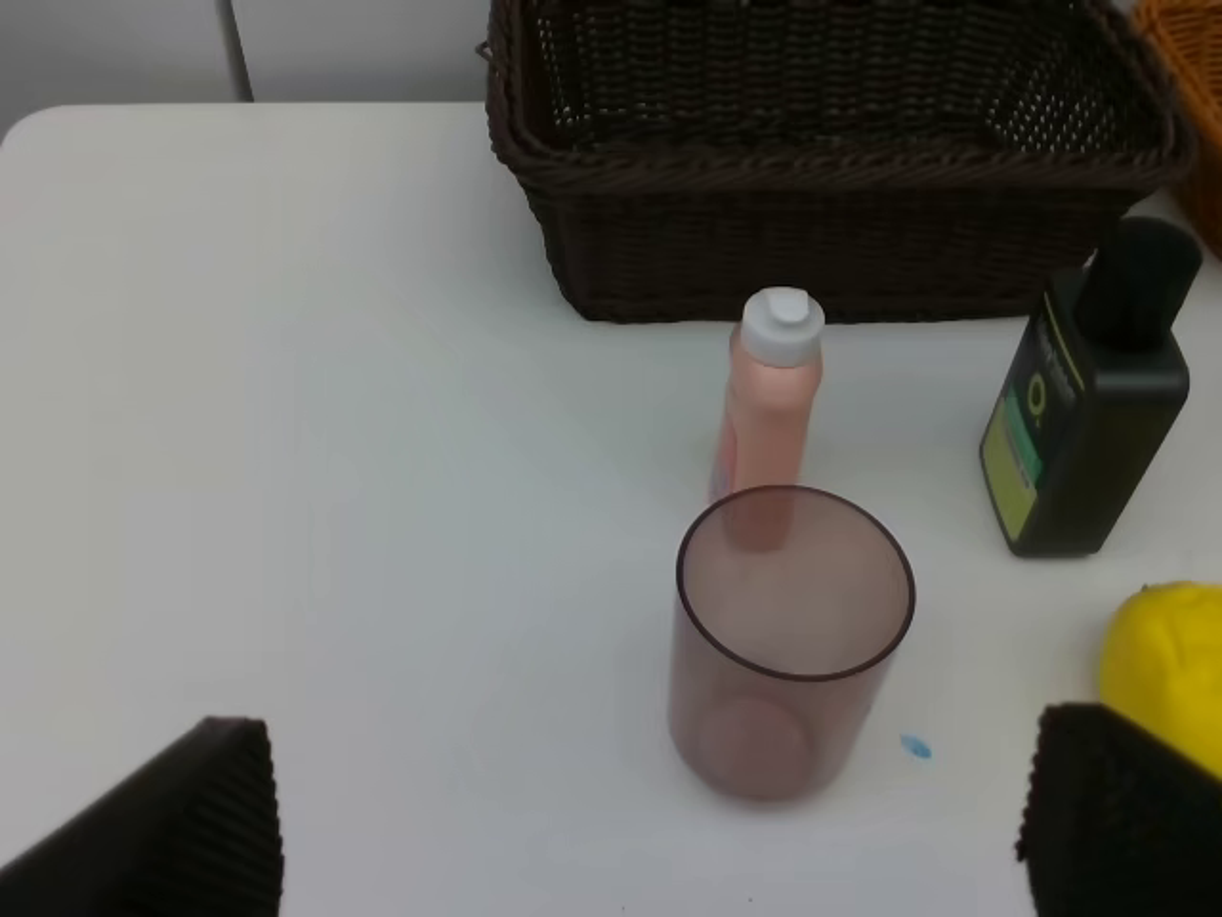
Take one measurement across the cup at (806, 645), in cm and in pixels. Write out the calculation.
Real size ≈ 6.5 cm
Endpoints: (674, 638), (893, 650)
Size in the image = √((893 - 674)² + (650 - 638)²) = 219 px
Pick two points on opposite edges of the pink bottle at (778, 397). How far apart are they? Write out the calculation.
Real size ≈ 3.0 cm
Endpoints: (727, 390), (812, 402)
Size in the image = √((812 - 727)² + (402 - 390)²) = 86 px
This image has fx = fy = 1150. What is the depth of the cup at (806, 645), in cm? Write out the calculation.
Depth = focal length · real size / size in the image = 1150 · 6.5 / 219 = 34.1 cm
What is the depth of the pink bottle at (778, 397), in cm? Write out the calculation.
Depth = focal length · real size / size in the image = 1150 · 3.0 / 86 = 40.1 cm
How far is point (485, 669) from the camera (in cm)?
43.7
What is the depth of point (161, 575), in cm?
46.0
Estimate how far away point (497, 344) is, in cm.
55.5
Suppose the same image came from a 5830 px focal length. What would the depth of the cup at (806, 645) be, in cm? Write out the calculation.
Depth = focal length · real size / size in the image = 5830 · 6.5 / 219 = 173.0 cm
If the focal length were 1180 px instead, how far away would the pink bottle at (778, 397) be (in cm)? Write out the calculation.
Depth = focal length · real size / size in the image = 1180 · 3.0 / 86 = 41.2 cm
